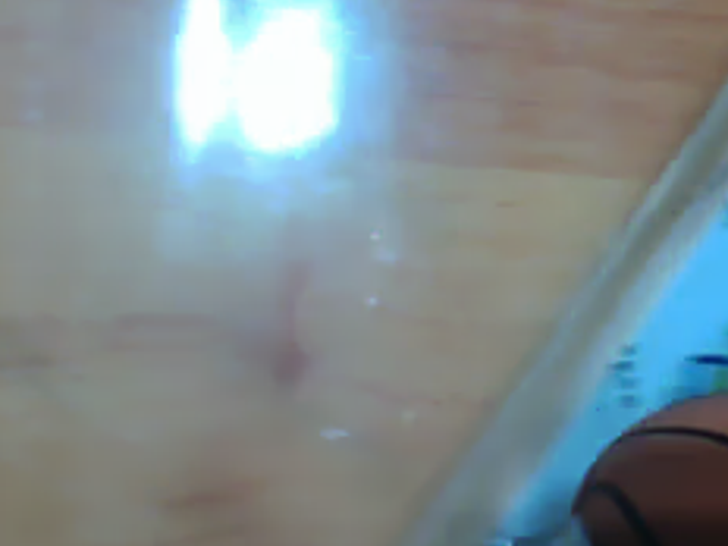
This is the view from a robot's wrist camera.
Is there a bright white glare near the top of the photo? Yes, there is.
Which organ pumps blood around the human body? The heart
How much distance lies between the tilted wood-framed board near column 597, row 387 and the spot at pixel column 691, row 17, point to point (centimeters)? 15.3
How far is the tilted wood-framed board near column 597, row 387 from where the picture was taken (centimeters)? 52.7
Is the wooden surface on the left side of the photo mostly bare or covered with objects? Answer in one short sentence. The wooden surface on the left is mostly bare.
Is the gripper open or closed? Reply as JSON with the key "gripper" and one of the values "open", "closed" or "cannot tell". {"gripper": "cannot tell"}
